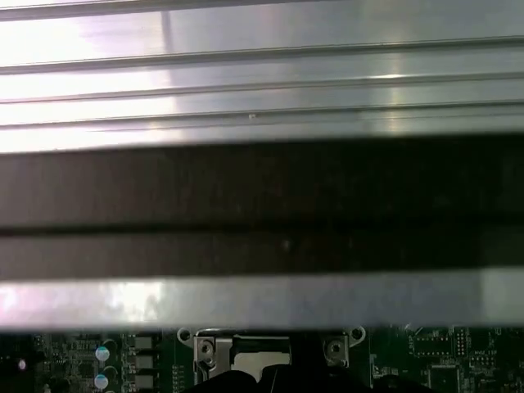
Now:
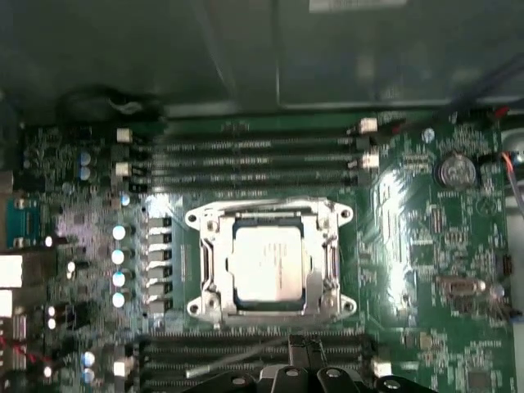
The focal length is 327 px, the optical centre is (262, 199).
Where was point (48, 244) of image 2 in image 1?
[22, 367]
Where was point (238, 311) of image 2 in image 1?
out of view
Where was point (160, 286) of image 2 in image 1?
out of view
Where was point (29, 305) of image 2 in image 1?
out of view
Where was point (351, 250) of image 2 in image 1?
[363, 375]
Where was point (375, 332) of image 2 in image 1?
out of view
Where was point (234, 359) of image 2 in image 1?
out of view
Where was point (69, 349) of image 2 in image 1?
out of view
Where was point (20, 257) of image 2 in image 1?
out of view
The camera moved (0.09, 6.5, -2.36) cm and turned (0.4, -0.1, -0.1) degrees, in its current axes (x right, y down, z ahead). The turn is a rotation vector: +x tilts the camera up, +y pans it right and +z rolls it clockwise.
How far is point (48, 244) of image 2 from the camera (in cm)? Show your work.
In image 1: (22, 367)
Lens distortion: small
Corrected for the turn = (22, 367) rotated by (-0.4, 0.1, 0.1) degrees = (22, 369)
Disparity in y = 369 - 244 = 125 px
Pixels from centre = 369 - 199 = 170 px
Depth = (focal length * move down - pixels from centre * move ahead) / disparity = (327 * 6.5 - 170 * (-2.36)) / 125 = (2125.5 - (-401.2)) / 125 = 2526.7 / 125 = 20.2 cm
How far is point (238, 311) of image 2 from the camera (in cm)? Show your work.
In image 1: out of view, so can't triangulate
Depth by eye ~ 19.6 cm
